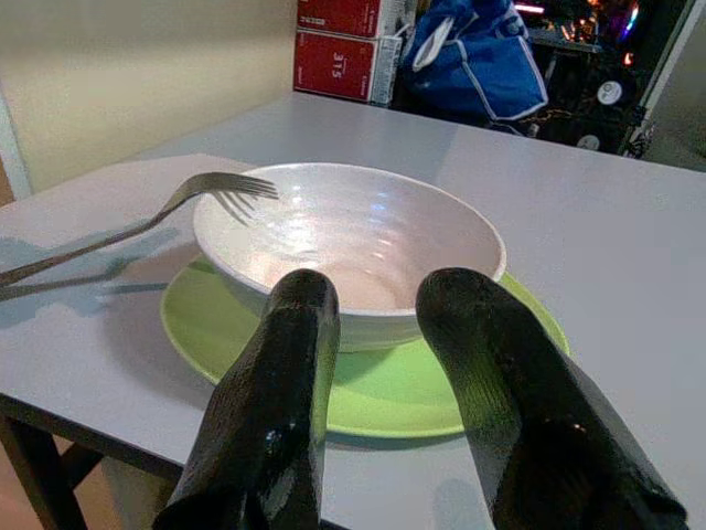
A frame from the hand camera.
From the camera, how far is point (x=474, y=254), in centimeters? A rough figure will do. approximately 24cm
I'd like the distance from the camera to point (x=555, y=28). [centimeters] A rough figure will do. approximately 114cm
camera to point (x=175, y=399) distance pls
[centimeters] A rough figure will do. approximately 21cm
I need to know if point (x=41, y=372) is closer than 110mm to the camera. no
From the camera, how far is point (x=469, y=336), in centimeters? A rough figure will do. approximately 8cm
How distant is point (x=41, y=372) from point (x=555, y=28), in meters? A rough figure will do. approximately 1.30m
